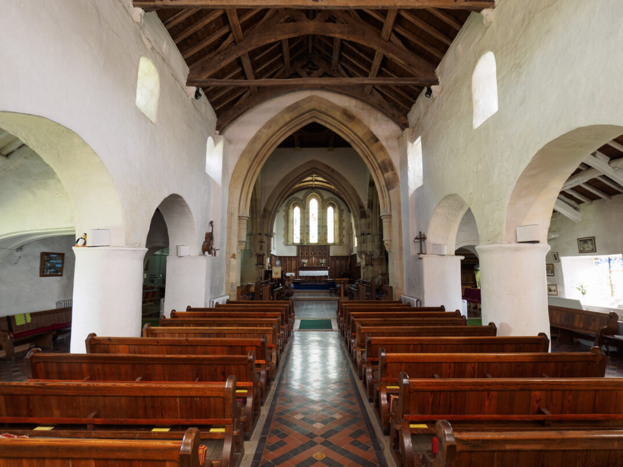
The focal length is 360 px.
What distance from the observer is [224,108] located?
1070cm

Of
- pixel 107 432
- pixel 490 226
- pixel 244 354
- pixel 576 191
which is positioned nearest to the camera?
pixel 107 432

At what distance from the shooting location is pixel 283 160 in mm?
18502

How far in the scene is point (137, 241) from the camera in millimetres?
5584

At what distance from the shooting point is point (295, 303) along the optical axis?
16300 millimetres

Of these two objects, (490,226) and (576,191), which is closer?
(490,226)

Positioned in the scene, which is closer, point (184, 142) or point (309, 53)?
point (184, 142)

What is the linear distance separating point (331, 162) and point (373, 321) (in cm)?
1341

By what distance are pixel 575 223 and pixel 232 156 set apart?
1028 cm

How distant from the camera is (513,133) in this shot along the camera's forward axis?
4935mm

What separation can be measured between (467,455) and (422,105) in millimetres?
8617

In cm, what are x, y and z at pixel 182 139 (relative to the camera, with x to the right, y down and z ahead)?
(-279, -204, 768)

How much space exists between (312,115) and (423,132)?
4073 millimetres

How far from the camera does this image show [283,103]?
36.6 feet

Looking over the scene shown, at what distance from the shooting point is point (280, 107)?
11139 mm

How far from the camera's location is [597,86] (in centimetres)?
346

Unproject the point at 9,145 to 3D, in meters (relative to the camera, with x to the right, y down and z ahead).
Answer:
(-5.30, -1.54, 6.25)

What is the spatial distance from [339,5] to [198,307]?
6.93m

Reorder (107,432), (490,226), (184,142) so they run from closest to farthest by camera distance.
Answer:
(107,432) → (490,226) → (184,142)

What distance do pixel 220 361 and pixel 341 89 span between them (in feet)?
31.2

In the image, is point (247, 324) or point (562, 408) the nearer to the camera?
point (562, 408)

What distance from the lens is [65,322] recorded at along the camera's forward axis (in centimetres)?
933

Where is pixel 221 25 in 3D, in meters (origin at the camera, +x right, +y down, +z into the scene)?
(-1.98, -4.61, 7.82)
